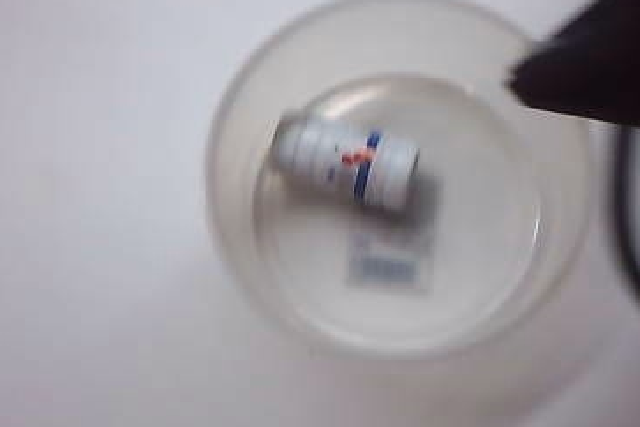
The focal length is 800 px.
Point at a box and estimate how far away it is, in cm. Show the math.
Pixel: (397, 172)
Endpoints: (270, 142), (414, 183)
Span in the image = √((414 − 270)² + (183 − 142)²) = 150 px
True span ≈ 6.7 cm
Depth = focal length × true span ÷ span in the image = 800 × 6.7 ÷ 150 = 35.7 cm
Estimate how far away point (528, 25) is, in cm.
39.1
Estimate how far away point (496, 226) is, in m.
0.379
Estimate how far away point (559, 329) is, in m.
0.371
